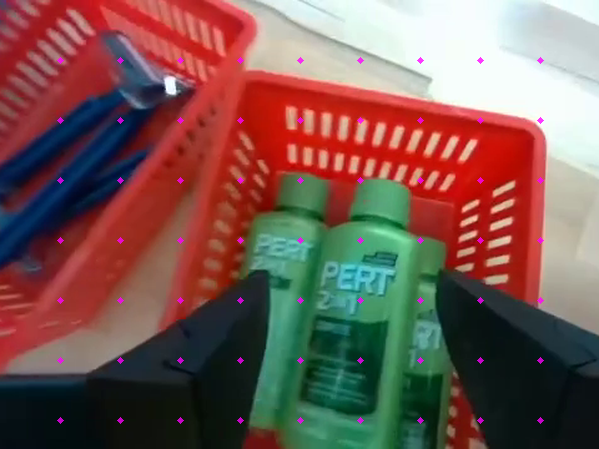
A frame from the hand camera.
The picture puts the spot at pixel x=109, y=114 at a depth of 19.9 centimeters.
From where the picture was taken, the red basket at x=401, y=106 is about 14.4 centimeters away.
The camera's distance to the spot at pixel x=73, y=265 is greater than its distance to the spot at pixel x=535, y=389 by 6.8 centimeters.
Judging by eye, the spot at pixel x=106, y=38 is 19.0 centimeters from the camera.
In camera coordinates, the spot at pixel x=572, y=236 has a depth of 18.4 centimeters.
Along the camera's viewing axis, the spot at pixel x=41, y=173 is 19.7 centimeters out.
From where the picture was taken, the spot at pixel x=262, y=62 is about 21.6 centimeters away.
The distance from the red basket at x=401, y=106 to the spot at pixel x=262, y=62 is 10.1 centimeters.
